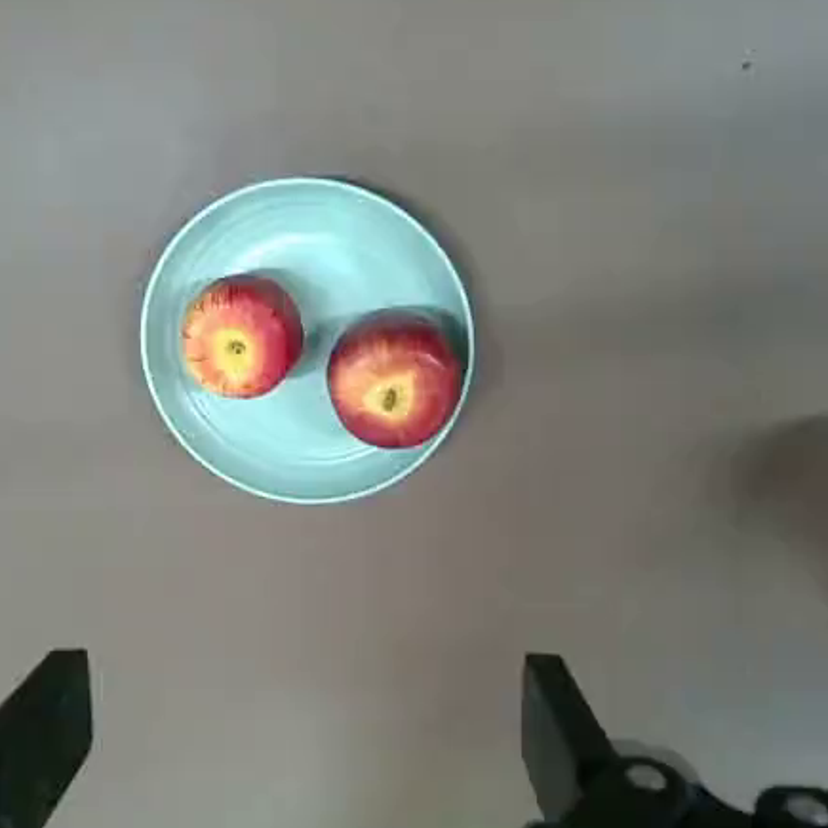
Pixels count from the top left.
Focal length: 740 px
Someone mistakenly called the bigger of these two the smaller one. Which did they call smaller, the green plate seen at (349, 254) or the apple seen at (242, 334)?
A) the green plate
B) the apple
A
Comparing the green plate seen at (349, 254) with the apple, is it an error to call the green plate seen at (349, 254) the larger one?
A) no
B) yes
A
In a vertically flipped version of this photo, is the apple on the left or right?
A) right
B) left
B
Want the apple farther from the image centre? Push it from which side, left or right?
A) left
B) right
B
